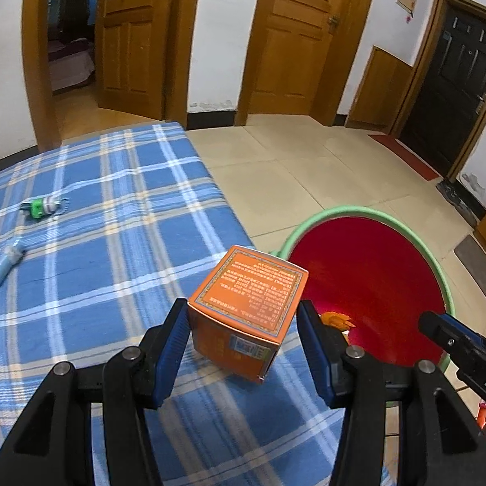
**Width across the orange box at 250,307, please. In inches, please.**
approximately 1.7 in

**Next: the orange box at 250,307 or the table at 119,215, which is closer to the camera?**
the orange box

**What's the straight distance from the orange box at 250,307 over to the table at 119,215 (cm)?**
approximately 18.2 cm

